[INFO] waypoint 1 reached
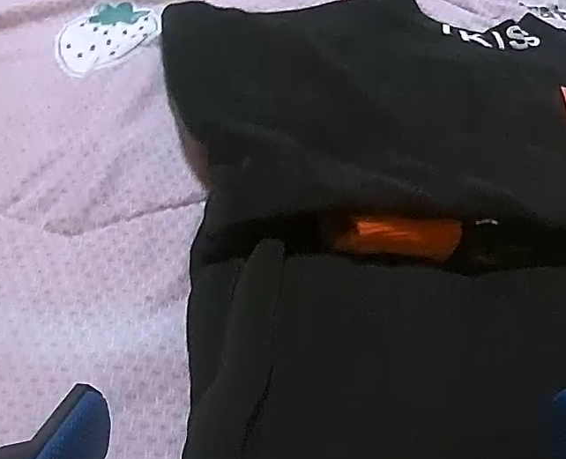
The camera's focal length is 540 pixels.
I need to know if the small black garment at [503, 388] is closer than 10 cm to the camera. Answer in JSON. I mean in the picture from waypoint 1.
{"result": false}
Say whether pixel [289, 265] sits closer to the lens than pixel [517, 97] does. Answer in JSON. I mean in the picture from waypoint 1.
{"result": true}
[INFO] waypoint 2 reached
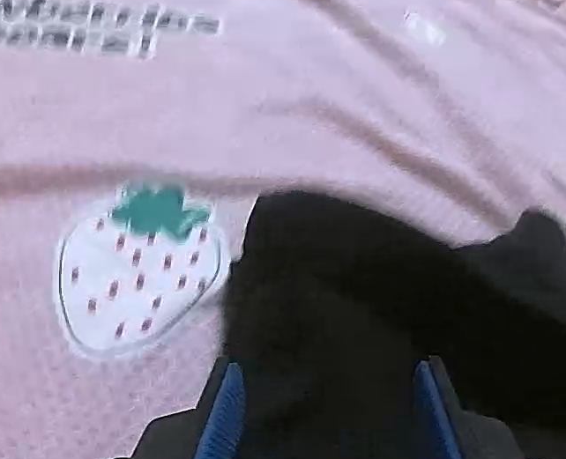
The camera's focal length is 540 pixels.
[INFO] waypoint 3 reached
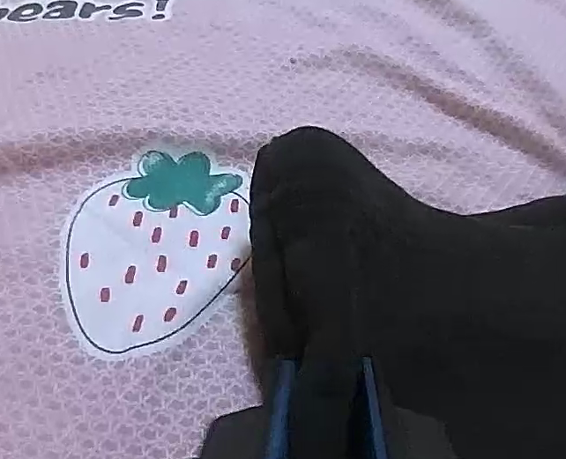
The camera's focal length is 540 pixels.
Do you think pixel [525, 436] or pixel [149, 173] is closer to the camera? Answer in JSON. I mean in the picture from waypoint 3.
{"result": "pixel [525, 436]"}
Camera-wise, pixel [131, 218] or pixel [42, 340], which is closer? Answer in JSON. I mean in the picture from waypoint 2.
{"result": "pixel [42, 340]"}
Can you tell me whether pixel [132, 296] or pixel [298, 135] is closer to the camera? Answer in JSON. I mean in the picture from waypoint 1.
{"result": "pixel [132, 296]"}
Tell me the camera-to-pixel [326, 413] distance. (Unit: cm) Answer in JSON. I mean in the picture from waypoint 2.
{"result_cm": 15.2}
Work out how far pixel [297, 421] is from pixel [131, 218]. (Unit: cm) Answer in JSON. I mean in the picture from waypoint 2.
{"result_cm": 9.8}
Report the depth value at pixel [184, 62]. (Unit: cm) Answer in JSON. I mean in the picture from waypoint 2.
{"result_cm": 27.0}
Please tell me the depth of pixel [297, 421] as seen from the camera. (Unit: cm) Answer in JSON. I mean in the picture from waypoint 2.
{"result_cm": 14.9}
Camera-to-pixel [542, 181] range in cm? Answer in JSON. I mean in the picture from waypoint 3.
{"result_cm": 21.0}
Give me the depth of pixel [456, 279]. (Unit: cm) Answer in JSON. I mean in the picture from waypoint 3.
{"result_cm": 14.2}
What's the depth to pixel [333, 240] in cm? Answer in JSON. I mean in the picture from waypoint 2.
{"result_cm": 17.0}
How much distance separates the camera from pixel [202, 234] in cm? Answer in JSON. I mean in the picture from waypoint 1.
{"result_cm": 20.4}
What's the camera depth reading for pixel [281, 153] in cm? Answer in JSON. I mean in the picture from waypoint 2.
{"result_cm": 24.3}
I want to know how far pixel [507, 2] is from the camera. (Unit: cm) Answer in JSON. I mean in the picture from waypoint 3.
{"result_cm": 32.0}
